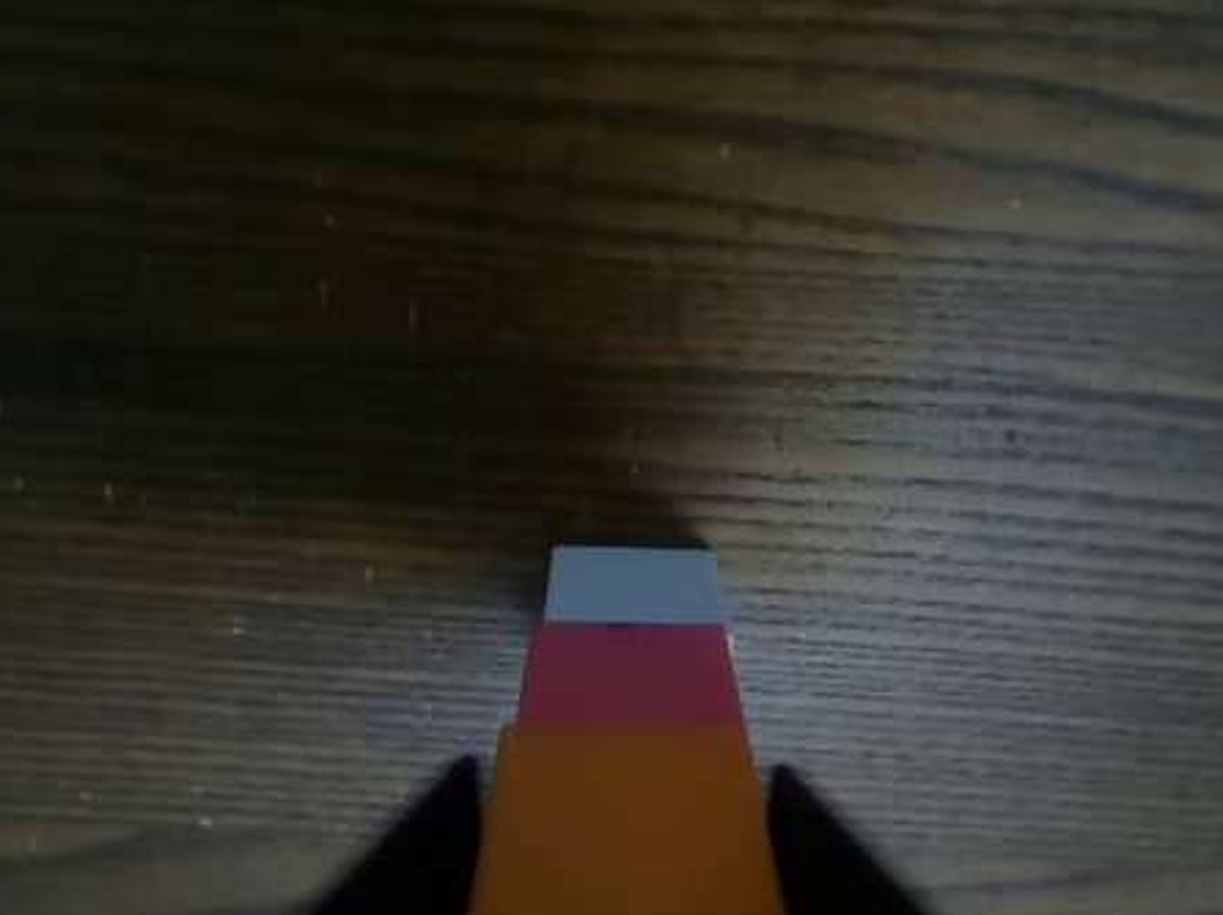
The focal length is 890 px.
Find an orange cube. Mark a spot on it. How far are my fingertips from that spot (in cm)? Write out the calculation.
Where the fingertips would meet: pixel (612, 815), depth ≈ 9.6 cm
Orange cube: pixel (625, 891), depth ≈ 7.0 cm
Ahead = object depth - fingertip depth = 7.0 - 9.6 = -2.6 cm
Right of the fingertips ≈ 0.1 cm
Down from the fingertips ≈ -0.4 cm
Straight-line distance = √(ahead² + right² + down²) = √((-2.6)² + 0.1² + (-0.4)²) = 2.6 cm
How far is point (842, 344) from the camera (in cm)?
13.2
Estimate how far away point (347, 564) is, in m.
0.143
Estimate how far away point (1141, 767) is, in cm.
15.8
